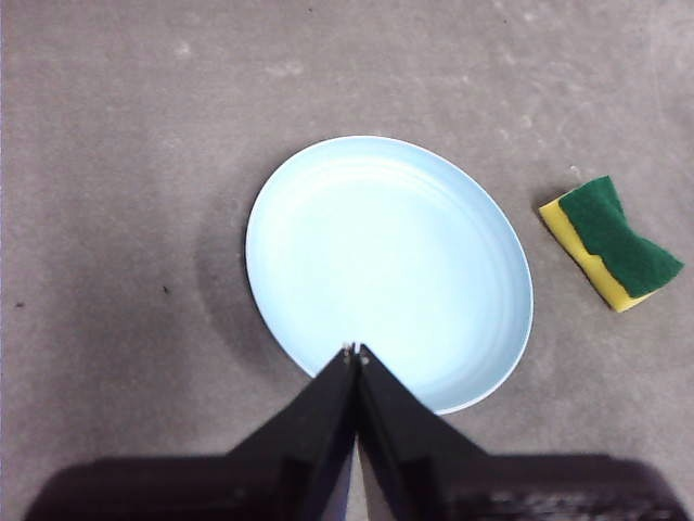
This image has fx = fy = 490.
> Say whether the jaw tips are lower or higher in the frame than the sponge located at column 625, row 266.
lower
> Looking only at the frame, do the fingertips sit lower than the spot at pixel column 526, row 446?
no
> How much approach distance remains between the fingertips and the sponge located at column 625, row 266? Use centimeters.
roughly 25 centimeters
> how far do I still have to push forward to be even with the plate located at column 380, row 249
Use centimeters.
roughly 21 centimeters
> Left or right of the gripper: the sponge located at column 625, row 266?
right
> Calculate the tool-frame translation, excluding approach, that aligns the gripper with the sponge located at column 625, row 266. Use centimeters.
21 centimeters to the right; 7 centimeters down
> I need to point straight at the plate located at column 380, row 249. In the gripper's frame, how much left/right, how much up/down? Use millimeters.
17 millimeters to the right; 41 millimeters down
